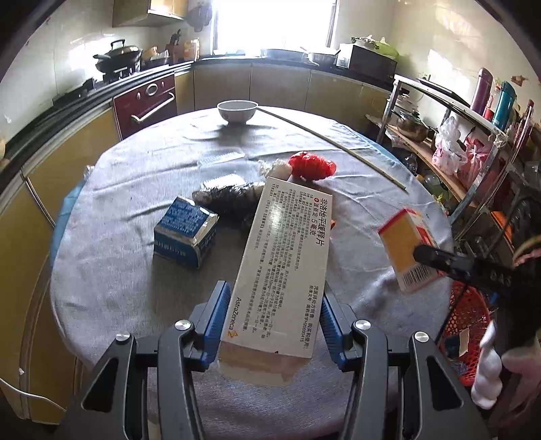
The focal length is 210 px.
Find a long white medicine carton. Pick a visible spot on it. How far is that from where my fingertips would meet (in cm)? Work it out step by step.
Where the fingertips would meet: pixel (269, 287), depth: about 13.1 cm
Long white medicine carton: pixel (282, 271), depth: about 10.3 cm
Forward = object depth - fingertip depth = 10.3 - 13.1 = -2.8 cm
Right of the fingertips: about 0.6 cm
Down from the fingertips: about -1.6 cm
Total distance = sqrt(forward^2 + right^2 + down^2) = sqrt((-2.8)^2 + 0.6^2 + (-1.6)^2) = 3.3 cm
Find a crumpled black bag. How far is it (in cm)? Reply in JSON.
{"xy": [233, 196], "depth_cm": 27.0}
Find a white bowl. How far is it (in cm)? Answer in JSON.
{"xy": [236, 111], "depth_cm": 47.8}
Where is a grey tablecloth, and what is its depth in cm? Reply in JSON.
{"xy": [111, 271], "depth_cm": 22.0}
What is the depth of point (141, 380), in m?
0.055
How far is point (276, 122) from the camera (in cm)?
57.3
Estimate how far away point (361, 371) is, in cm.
5.3
